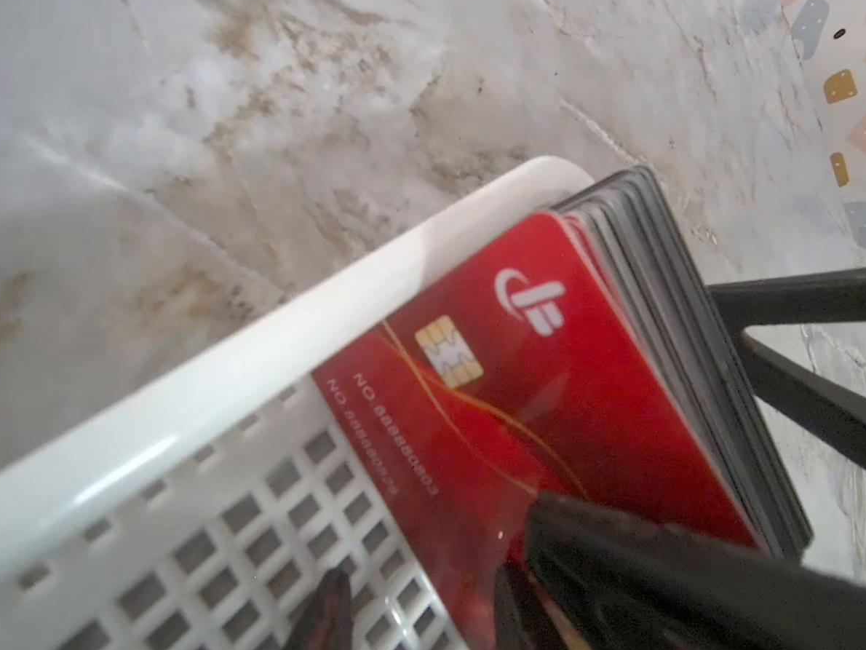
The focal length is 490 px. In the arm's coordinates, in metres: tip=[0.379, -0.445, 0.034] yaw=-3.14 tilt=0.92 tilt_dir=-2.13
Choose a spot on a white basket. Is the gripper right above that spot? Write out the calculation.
White basket: at (89, 598)
Where the gripper would land: (399, 582)
Gap right in the picture ≈ -0.055 m
Gap up in the picture ≈ 0.005 m, after correcting for the viewing angle (in raw pixels, the point is below the landing spot)
Picture right, in the arm's axes = (cos(yaw), sin(yaw)) = (cos(-3.14), sin(-3.14)) = (-1.000, -0.002)
Picture up, in the arm's axes = (-sin(yaw), cos(yaw)) = (0.002, -1.000)
Move = gap right × picture right + gap up × picture up = -0.055 × (-1.000, -0.002) + 0.005 × (0.002, -1.000) = (0.055, -0.005) m
Goal = tip + move = (0.379, -0.445) + (0.055, -0.005) = (0.434, -0.450) m
Length of the move = √(0.055² + (-0.005)²) = 0.055 m
Lined up (within 0.02 m)? 0.055 ≥ 0.02, so no
